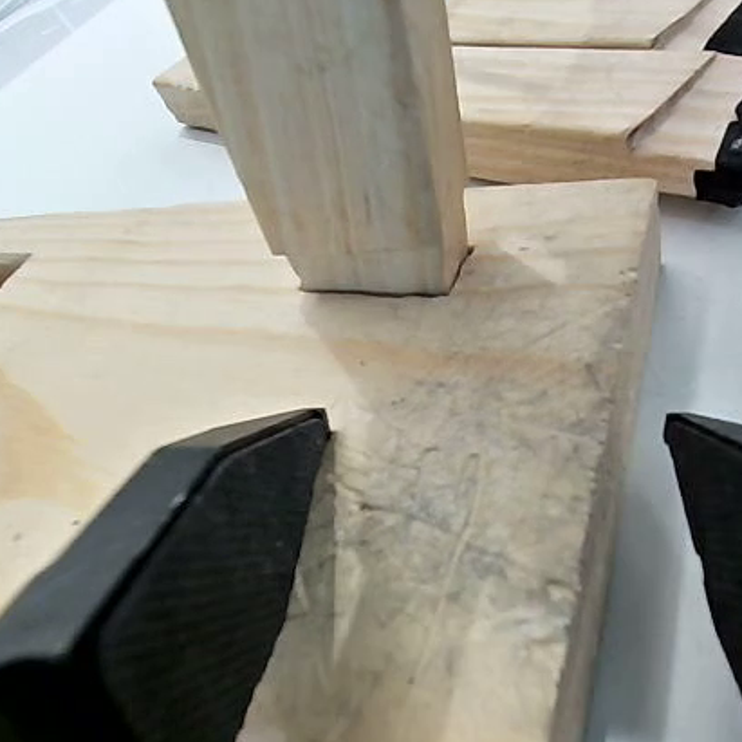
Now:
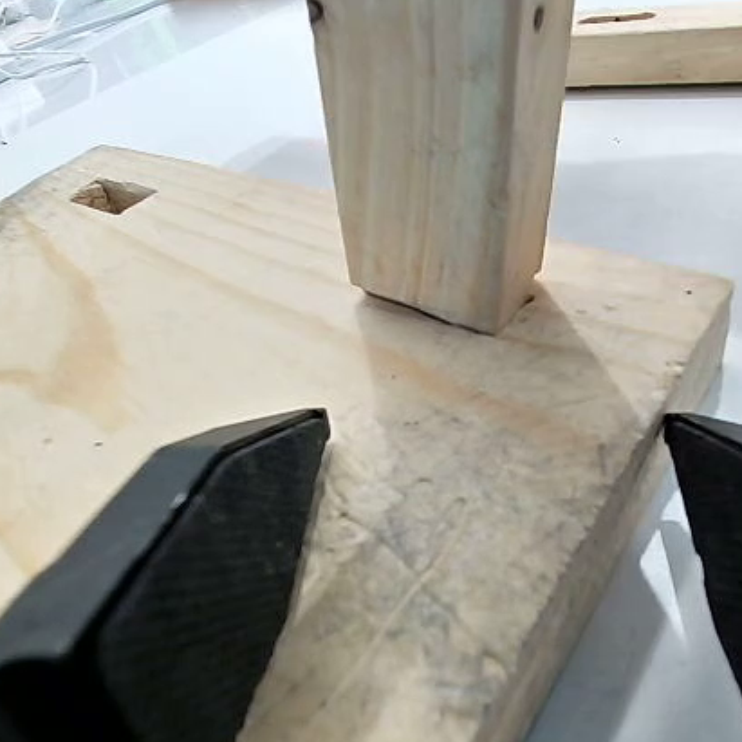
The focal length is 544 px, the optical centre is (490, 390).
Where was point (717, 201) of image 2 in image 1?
hidden
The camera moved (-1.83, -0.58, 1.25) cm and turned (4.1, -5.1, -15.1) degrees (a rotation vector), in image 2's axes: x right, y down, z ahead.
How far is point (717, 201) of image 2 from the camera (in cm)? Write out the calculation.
Match in image 1: hidden, so can't triangulate
Estimated depth ≈ 17.8 cm
